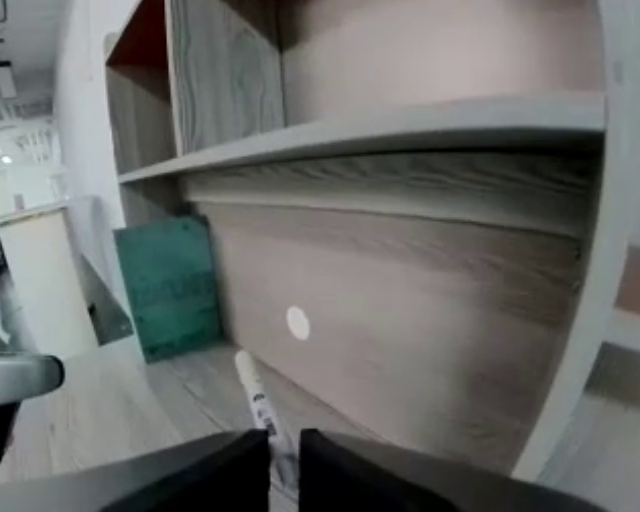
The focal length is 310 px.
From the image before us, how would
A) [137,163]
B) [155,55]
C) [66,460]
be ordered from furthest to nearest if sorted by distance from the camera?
[137,163] → [155,55] → [66,460]

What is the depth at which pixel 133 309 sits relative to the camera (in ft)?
1.538

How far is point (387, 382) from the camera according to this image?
1.084ft

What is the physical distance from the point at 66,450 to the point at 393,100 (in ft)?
1.885

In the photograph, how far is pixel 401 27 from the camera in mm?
232

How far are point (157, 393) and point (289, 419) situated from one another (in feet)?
0.742

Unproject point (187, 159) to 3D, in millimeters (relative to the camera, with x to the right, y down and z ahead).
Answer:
(-118, -90, 260)

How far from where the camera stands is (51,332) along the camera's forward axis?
1.054 meters

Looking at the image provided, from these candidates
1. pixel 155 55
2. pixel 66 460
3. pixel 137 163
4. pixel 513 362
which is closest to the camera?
pixel 513 362

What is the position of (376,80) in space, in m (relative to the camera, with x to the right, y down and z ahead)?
(0.053, -0.159, 0.262)

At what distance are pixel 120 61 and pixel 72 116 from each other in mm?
1922

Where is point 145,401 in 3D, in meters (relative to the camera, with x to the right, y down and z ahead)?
(-0.274, 0.228, 0.405)

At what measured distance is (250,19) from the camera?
0.965ft

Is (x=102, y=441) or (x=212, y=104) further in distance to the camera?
(x=102, y=441)

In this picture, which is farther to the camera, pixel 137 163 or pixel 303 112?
pixel 137 163

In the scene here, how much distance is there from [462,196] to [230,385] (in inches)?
16.75

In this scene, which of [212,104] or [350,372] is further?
[350,372]

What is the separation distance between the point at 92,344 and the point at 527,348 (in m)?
1.663

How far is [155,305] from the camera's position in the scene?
497 millimetres

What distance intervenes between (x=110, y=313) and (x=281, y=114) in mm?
1834

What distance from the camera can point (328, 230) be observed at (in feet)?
1.127

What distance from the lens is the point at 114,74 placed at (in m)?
0.432

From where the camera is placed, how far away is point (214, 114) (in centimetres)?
28.7
